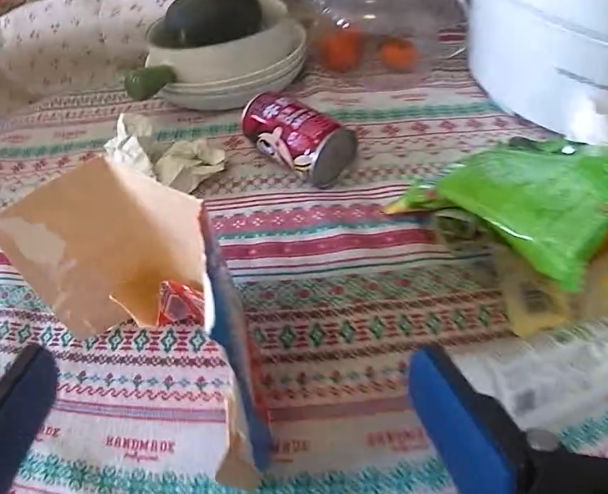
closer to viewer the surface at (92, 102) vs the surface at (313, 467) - the surface at (313, 467)
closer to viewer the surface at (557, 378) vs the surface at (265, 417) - the surface at (557, 378)
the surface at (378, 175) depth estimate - 33.5 cm
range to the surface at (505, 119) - 37.6 cm
